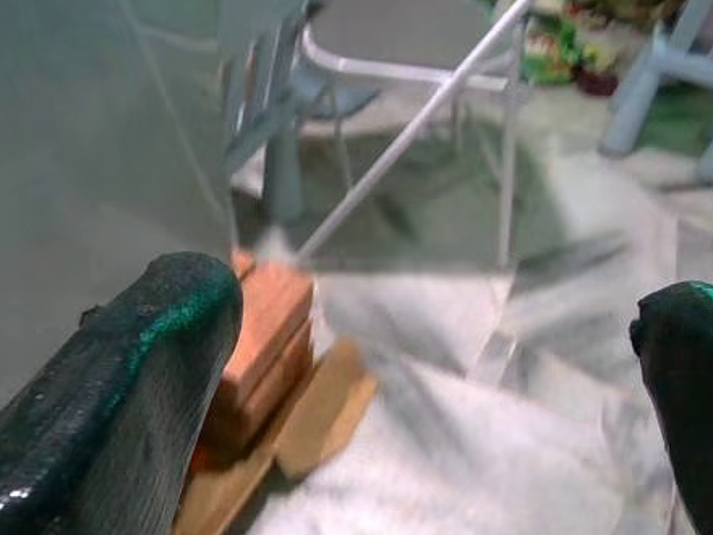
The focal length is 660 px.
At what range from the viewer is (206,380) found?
90 mm

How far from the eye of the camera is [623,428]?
3.280 feet

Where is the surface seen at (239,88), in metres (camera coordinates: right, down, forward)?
(-0.153, -0.234, 0.865)

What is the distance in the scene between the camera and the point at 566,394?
3.387 feet

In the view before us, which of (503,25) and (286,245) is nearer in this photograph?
(503,25)

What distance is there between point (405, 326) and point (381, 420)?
18.7 cm

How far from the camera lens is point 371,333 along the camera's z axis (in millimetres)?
1073

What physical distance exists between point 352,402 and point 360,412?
18 millimetres

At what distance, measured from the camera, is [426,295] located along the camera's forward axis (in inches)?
45.07

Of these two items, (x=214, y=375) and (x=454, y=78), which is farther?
(x=454, y=78)

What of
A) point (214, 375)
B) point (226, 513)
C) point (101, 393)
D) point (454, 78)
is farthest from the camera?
point (454, 78)

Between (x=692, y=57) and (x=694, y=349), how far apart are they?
1.514 metres

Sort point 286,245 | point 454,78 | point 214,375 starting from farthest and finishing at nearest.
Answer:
point 286,245, point 454,78, point 214,375

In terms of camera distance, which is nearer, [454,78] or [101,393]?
[101,393]

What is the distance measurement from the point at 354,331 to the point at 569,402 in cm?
35.8

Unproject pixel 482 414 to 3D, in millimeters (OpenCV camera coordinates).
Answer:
(190, 221, 987)

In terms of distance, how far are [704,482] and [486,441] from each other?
919 mm

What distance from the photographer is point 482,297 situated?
115.6 centimetres

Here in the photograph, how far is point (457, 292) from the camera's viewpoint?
1159 millimetres

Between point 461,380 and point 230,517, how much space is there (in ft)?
1.388

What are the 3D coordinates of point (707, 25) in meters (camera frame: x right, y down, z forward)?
(0.725, -0.500, 1.333)

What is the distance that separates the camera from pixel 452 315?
1.121 m

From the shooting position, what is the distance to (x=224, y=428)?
0.842 metres
